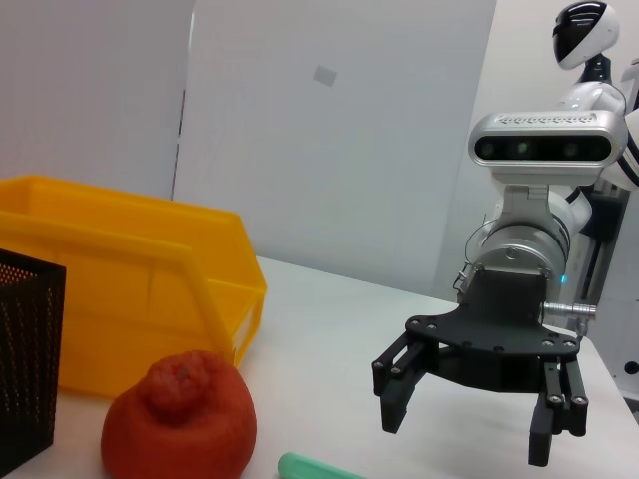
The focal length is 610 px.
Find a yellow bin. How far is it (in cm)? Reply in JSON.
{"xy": [165, 279], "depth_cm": 39.2}
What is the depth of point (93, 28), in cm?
65.3
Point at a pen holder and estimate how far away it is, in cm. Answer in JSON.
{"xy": [32, 283], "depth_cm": 31.5}
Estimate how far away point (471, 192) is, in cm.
244.8
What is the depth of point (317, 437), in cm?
42.4
